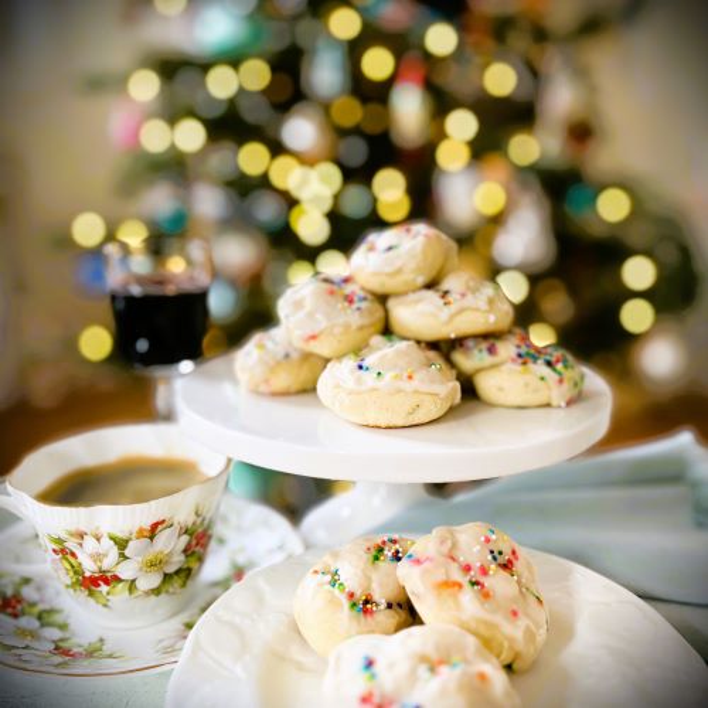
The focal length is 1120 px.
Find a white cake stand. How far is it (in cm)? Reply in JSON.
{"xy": [380, 449], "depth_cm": 51.2}
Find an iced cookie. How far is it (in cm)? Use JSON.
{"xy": [479, 589], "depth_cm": 45.9}
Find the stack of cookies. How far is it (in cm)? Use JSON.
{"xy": [414, 341], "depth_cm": 56.5}
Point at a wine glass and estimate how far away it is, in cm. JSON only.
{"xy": [160, 307], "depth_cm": 67.4}
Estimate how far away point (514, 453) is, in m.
0.51
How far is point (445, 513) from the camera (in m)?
0.63
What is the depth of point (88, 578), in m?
0.54
